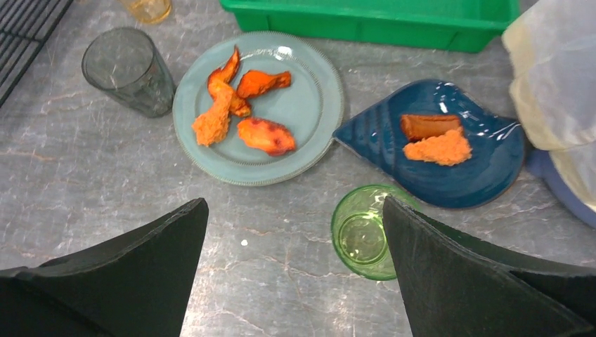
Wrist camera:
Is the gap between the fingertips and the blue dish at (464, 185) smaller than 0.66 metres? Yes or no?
yes
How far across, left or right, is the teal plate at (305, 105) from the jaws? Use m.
right 0.013 metres
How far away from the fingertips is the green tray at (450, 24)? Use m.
0.340 metres
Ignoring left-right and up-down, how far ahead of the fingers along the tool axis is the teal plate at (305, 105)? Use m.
0.233 metres
